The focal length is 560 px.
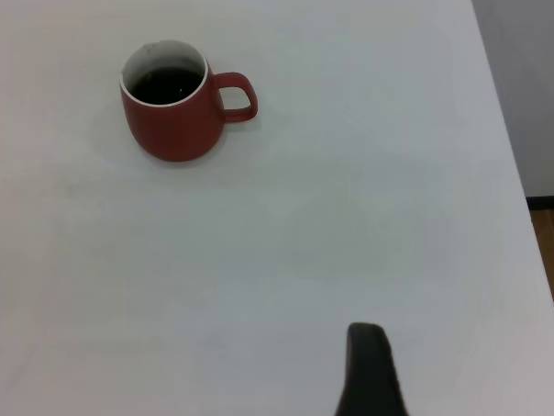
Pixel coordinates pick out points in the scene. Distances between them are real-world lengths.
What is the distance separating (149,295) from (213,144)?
0.17 metres

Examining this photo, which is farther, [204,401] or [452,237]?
[452,237]

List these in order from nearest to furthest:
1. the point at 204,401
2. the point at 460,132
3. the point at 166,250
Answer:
the point at 204,401 < the point at 166,250 < the point at 460,132

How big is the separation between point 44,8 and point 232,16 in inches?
8.89

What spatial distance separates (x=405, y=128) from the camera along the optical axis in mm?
601

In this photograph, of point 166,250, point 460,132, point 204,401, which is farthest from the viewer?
point 460,132

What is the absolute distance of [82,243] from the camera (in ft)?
1.73

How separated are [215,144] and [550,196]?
3.584 feet

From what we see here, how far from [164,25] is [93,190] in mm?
233

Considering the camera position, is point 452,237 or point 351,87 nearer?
point 452,237

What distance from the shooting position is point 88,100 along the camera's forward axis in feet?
2.00

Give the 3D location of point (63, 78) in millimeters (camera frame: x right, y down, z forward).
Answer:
(-237, -144, 624)

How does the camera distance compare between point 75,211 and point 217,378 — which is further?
point 75,211

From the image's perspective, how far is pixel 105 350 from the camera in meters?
0.48

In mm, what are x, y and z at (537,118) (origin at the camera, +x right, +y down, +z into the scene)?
(482, -167, 1049)

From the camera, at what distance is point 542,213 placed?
1518 mm

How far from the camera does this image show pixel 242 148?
23.00 inches

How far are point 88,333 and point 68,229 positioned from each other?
108mm

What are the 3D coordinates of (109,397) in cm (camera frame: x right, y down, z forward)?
(-13.8, 15.6, 46.2)

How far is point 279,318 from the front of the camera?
1.630ft

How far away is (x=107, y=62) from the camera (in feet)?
2.09

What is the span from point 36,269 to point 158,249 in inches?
4.37

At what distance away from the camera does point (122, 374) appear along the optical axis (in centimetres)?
47.1
